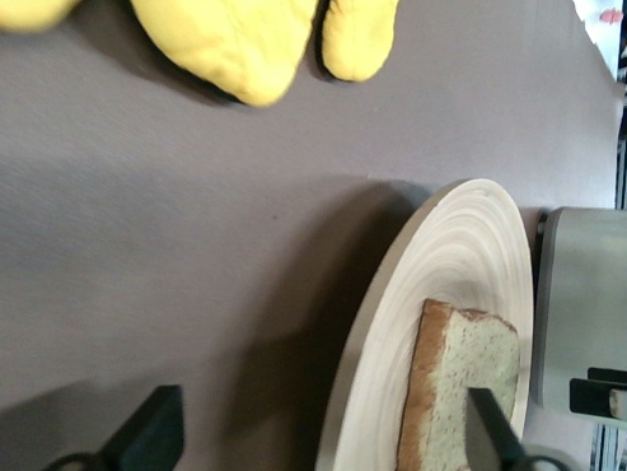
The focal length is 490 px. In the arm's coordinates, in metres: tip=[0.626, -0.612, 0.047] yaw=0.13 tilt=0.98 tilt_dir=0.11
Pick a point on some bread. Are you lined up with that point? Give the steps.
Bread: pixel (466, 349)
Spot straight below the gripper: (234, 388)
Offset right in the picture ≈ 0.123 m
Offset up in the picture ≈ -0.013 m (measured parallel to the ground, though from here the point appears above the landing spot)
Picture right, in the arm's axes = (cos(yaw), sin(yaw)) = (cos(0.13), sin(0.13)) = (0.992, 0.130)
Picture up, in the arm's axes = (-sin(yaw), cos(yaw)) = (-0.130, 0.992)
Move = offset right × picture right + offset up × picture up = 0.123 × (0.992, 0.130) + (-0.013) × (-0.130, 0.992) = (0.124, 0.003) m
Goal = tip + move = (0.626, -0.612) + (0.124, 0.003) = (0.750, -0.609) m
Distance to move = √(0.124² + 0.003²) = 0.124 m
Lined up (within 0.02 m)? 0.124 ≥ 0.02, so no
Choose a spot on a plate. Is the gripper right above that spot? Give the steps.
Plate: pixel (459, 253)
Spot straight below the gripper: (234, 388)
Offset right in the picture ≈ 0.148 m
Offset up in the picture ≈ 0.034 m
Picture right, in the arm's axes = (cos(yaw), sin(yaw)) = (cos(0.13), sin(0.13)) = (0.992, 0.130)
Picture up, in the arm's axes = (-sin(yaw), cos(yaw)) = (-0.130, 0.992)
Move = offset right × picture right + offset up × picture up = 0.148 × (0.992, 0.130) + 0.034 × (-0.130, 0.992) = (0.142, 0.053) m
Goal = tip + move = (0.626, -0.612) + (0.142, 0.053) = (0.768, -0.559) m
Distance to move = √(0.142² + 0.053²) = 0.152 m
Lined up (within 0.02 m)? 0.152 ≥ 0.02, so no
